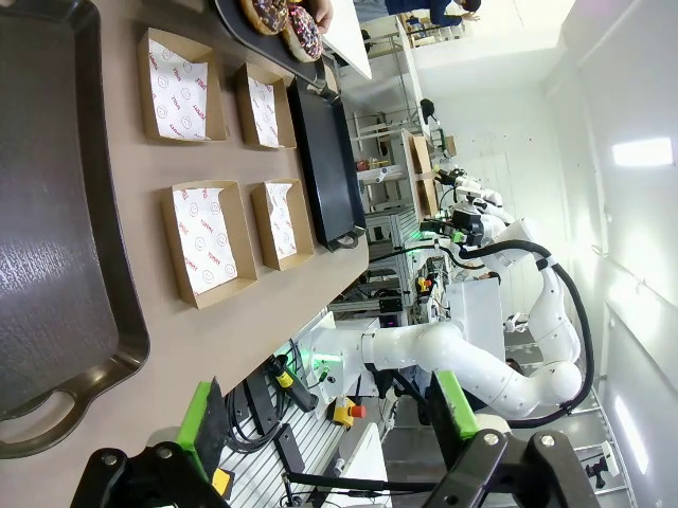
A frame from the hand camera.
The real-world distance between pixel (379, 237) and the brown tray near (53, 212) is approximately 2.36 m.
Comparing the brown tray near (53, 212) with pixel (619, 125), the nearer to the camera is the brown tray near (53, 212).
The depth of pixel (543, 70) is 3.60 m.
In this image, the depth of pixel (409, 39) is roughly 3.72 m.
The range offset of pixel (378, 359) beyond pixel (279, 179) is 0.32 m.
